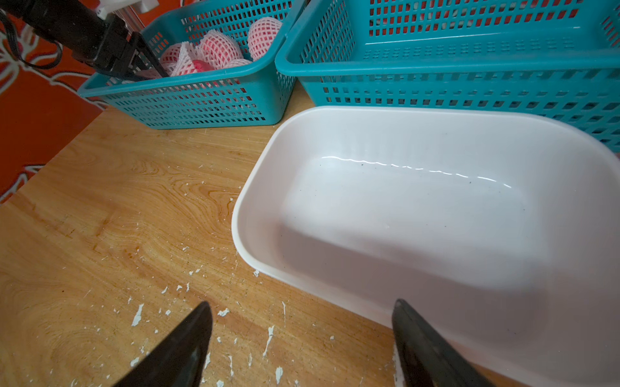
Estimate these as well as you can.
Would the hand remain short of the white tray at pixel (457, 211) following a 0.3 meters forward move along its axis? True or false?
false
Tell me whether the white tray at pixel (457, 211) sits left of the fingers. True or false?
false
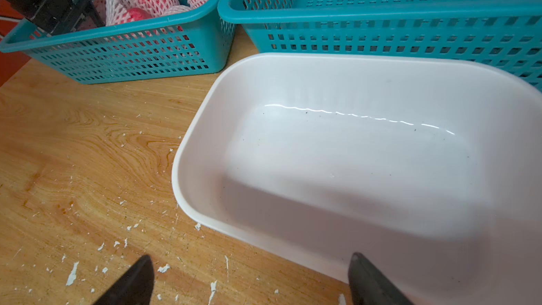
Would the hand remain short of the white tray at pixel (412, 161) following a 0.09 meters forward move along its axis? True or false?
true
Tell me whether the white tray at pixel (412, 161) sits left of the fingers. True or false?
false
